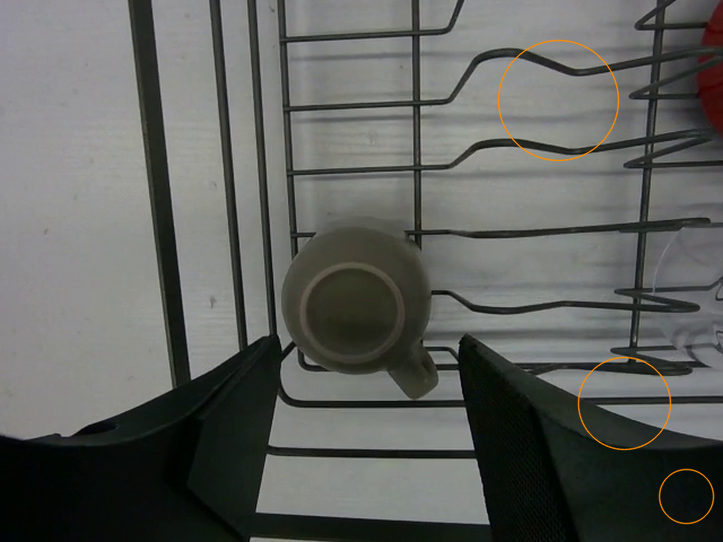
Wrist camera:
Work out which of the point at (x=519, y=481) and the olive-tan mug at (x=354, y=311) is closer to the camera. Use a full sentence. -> Of the point at (x=519, y=481) and the olive-tan mug at (x=354, y=311), the camera is closer to the point at (x=519, y=481).
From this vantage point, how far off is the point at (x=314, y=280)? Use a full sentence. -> In camera coordinates, the point at (x=314, y=280) has a depth of 165 mm.
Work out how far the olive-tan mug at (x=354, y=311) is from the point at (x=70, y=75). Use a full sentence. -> As the crow flies, the olive-tan mug at (x=354, y=311) to the point at (x=70, y=75) is 202 mm.
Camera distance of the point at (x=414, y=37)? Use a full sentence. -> Relative to the camera, the point at (x=414, y=37) sits at a depth of 218 mm.
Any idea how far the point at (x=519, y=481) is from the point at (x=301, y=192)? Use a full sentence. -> From the point at (x=519, y=481) to the point at (x=301, y=192) it is 187 mm.
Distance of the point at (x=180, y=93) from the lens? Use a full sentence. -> The camera is separated from the point at (x=180, y=93) by 230 mm.
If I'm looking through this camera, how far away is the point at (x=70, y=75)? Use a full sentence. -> By my estimate, the point at (x=70, y=75) is 230 mm from the camera.
